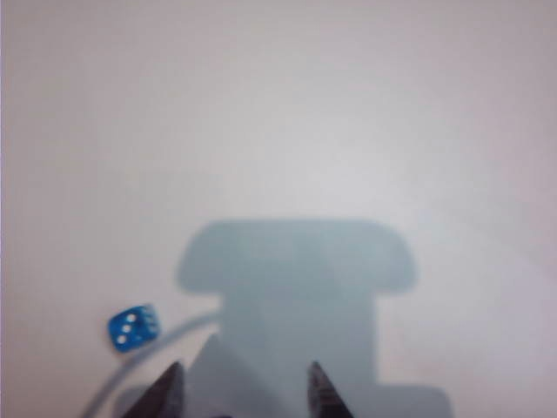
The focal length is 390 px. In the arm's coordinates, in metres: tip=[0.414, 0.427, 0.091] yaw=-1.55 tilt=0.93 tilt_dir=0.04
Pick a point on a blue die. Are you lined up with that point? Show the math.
Blue die: at (134, 326)
Going straight down, the gripper lands at: (259, 362)
Gap right in the picture ≈ -0.040 m
Gap up in the picture ≈ 0.010 m
Picture right, in the arm's axes = (cos(yaw), sin(yaw)) = (cos(-1.55), sin(-1.55)) = (0.021, -1.000)
Picture up, in the arm's axes = (-sin(yaw), cos(yaw)) = (1.000, 0.021)
Move = gap right × picture right + gap up × picture up = -0.040 × (0.021, -1.000) + 0.010 × (1.000, 0.021) = (0.009, 0.040) m
Target = tip + move = (0.414, 0.427) + (0.009, 0.040) = (0.423, 0.467) m
Distance to move = √(0.009² + 0.040²) = 0.041 m
Lined up (within 0.02 m)? 0.041 ≥ 0.02, so no
